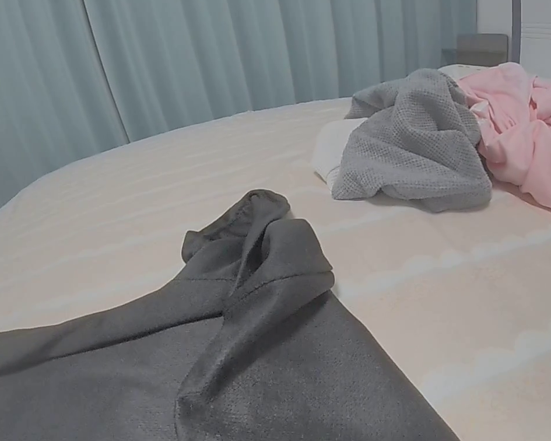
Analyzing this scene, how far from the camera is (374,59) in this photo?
1.32 m

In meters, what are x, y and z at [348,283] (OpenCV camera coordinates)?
(0.044, 0.037, 0.176)

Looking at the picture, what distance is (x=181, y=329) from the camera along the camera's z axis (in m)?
0.15

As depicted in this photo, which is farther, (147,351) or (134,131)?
(134,131)

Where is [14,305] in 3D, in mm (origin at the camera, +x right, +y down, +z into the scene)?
(-258, 65, 233)

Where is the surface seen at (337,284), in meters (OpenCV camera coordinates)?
(0.038, 0.037, 0.177)

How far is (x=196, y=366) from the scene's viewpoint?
5.10 inches

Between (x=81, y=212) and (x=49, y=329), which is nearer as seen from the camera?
(x=49, y=329)

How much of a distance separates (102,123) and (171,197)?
49.39 inches

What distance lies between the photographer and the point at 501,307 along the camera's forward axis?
13.8 centimetres

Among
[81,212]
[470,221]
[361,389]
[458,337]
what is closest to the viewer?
[361,389]

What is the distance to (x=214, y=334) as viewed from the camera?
0.475 ft

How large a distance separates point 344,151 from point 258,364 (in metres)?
0.24

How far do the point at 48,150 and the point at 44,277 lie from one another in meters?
1.49

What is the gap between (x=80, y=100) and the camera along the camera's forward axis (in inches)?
50.54

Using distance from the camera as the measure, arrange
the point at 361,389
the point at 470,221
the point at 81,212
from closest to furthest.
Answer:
the point at 361,389 < the point at 470,221 < the point at 81,212

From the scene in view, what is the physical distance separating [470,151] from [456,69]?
35.94 inches

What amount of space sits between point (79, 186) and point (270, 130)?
0.44m

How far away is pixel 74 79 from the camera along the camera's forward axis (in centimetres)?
124.0

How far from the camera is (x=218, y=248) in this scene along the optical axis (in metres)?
0.20

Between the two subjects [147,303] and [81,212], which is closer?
[147,303]

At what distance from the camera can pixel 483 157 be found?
0.29m

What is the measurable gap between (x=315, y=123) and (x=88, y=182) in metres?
0.51
